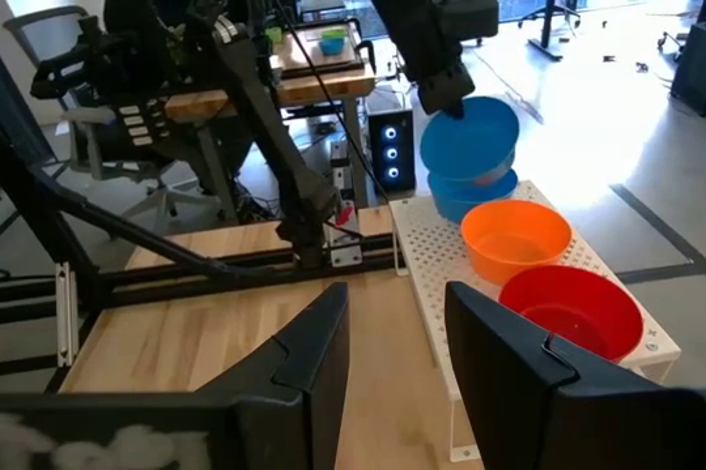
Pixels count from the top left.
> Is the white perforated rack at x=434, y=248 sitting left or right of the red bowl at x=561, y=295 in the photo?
left
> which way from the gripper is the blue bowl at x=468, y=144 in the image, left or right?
right
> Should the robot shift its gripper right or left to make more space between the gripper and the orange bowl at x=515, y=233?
left
